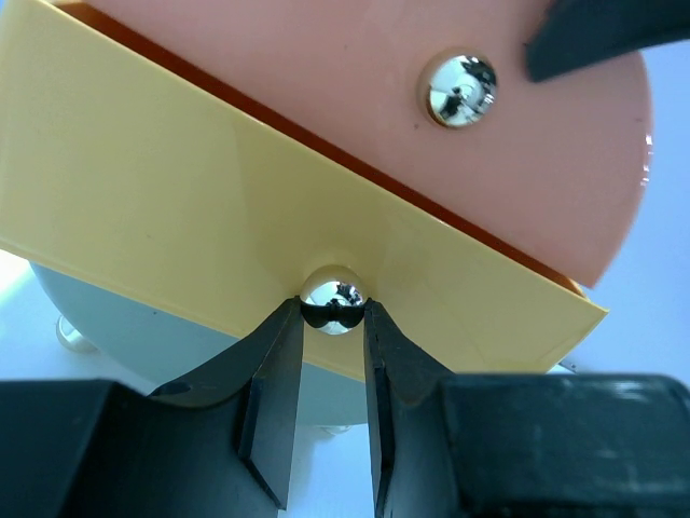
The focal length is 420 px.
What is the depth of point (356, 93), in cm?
12.1
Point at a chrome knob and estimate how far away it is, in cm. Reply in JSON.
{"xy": [458, 81], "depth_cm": 11.7}
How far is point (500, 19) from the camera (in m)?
0.12
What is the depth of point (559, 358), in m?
0.18
